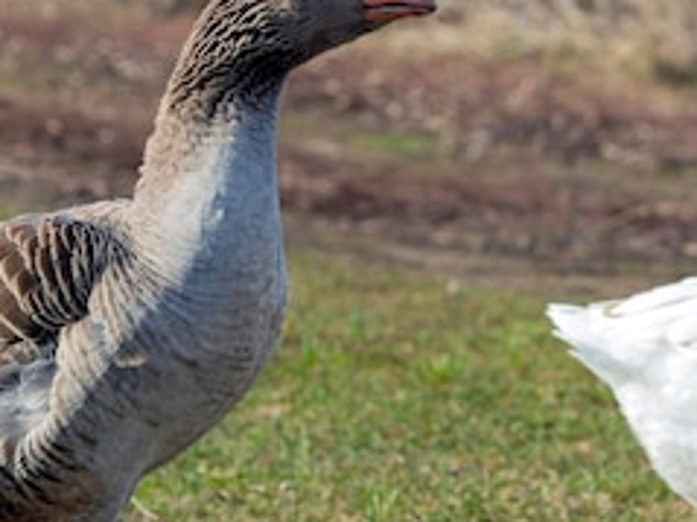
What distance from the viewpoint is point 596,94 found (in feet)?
100

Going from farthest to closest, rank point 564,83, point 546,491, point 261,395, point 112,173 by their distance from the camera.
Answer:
point 564,83, point 112,173, point 261,395, point 546,491

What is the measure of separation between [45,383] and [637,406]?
7.61ft

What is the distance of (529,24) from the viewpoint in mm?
33173

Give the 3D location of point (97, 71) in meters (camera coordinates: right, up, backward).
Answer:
(-1.74, 1.32, -32.52)

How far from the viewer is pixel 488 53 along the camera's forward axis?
32748 millimetres

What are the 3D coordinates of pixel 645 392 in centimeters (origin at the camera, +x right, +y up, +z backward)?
(75, -33, -1179)

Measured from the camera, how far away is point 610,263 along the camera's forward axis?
22.5m

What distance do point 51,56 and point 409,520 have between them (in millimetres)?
20332

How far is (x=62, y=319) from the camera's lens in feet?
33.0

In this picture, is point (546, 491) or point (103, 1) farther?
point (103, 1)

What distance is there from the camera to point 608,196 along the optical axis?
25.6 m

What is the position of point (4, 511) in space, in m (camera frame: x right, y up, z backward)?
(-0.74, -0.54, -10.02)

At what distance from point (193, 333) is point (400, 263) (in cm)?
1286

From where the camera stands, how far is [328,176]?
26559 mm

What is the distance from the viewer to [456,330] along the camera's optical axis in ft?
62.8

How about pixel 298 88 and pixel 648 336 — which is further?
pixel 298 88

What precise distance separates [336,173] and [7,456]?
1690 centimetres

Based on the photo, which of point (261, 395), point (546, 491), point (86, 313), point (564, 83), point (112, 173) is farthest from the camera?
point (564, 83)

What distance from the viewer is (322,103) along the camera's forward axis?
101 feet

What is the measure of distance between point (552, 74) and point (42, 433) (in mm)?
21854

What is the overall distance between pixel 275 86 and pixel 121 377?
0.89 m

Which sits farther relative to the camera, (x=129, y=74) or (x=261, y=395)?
(x=129, y=74)
